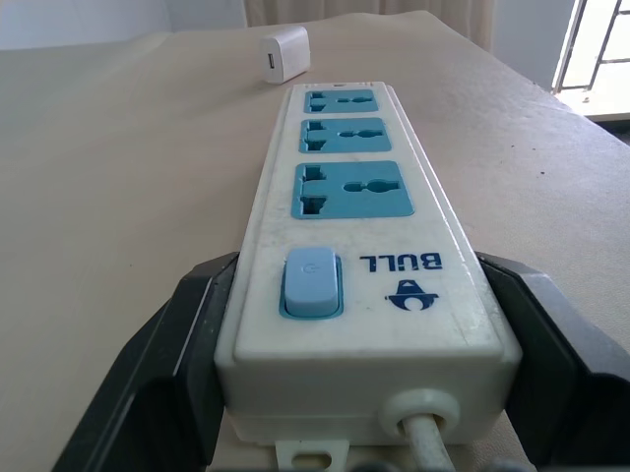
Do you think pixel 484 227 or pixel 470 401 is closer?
pixel 470 401

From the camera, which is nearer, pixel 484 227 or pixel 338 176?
pixel 338 176

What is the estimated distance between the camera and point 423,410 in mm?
72

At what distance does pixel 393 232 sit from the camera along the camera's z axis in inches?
3.76

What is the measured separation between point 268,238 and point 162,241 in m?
0.082

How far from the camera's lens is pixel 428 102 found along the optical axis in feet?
0.859

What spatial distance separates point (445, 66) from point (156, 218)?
274 mm

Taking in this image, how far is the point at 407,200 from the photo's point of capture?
4.21 inches

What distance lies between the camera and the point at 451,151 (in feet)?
0.664

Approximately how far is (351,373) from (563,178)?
15.5 cm

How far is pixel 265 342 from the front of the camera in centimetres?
7.0

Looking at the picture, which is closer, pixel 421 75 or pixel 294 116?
pixel 294 116

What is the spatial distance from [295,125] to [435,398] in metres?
0.120

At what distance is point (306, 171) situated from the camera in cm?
12.7

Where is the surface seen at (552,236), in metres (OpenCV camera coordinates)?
(0.088, 0.000, 0.142)

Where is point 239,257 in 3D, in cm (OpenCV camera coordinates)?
(-1.8, 0.5, 9.4)

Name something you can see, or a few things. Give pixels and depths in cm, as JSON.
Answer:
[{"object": "long white power strip", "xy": [354, 217], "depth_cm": 10.2}]

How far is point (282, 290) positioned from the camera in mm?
80
